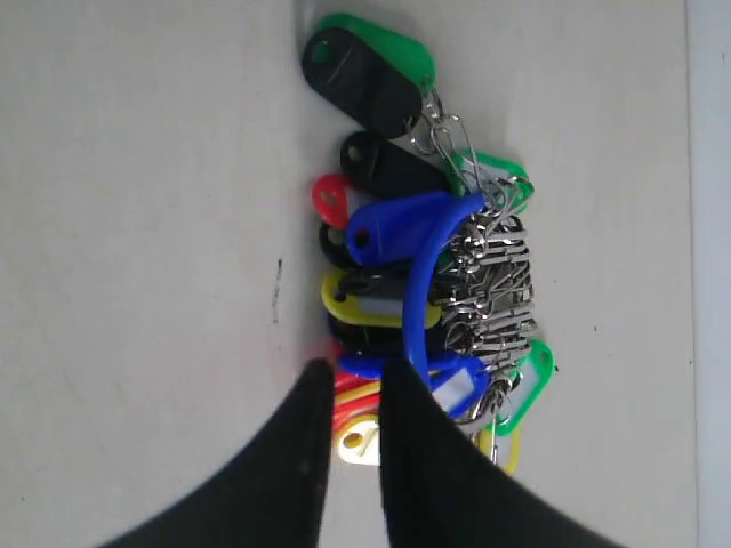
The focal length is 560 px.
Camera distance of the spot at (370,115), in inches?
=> 8
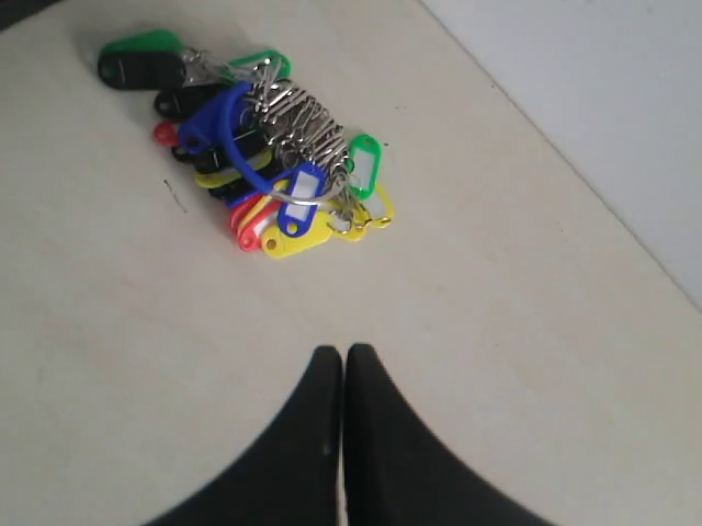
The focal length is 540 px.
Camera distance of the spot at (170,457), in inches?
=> 11
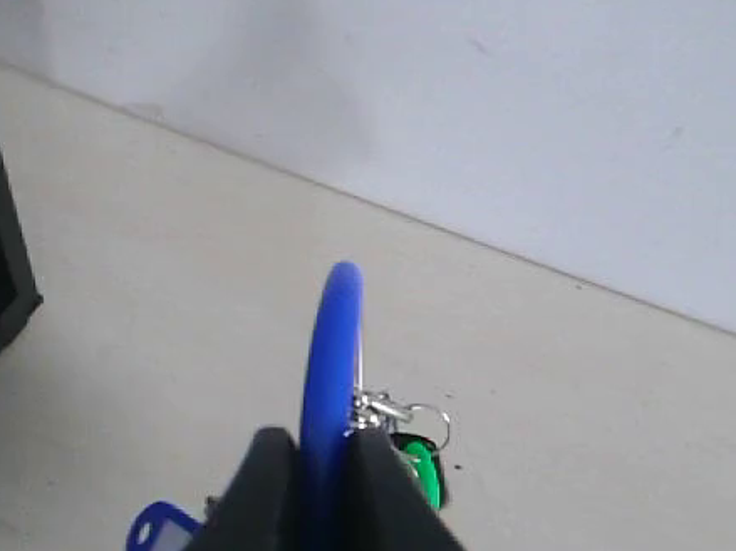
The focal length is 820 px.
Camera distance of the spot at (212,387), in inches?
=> 13
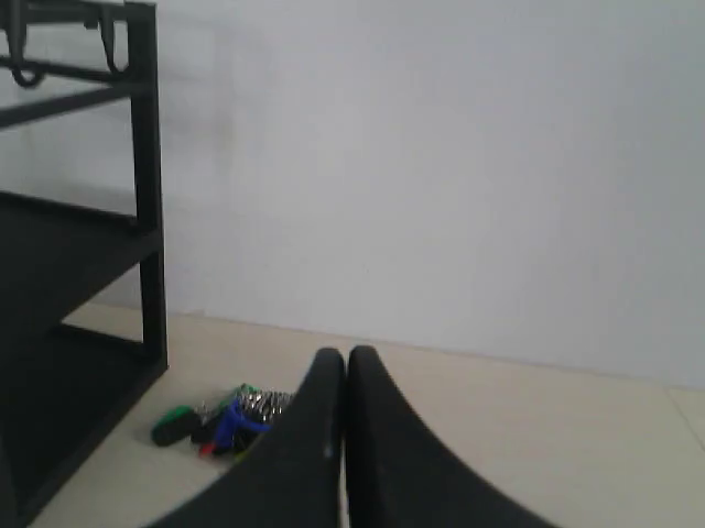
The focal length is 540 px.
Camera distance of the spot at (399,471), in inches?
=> 3
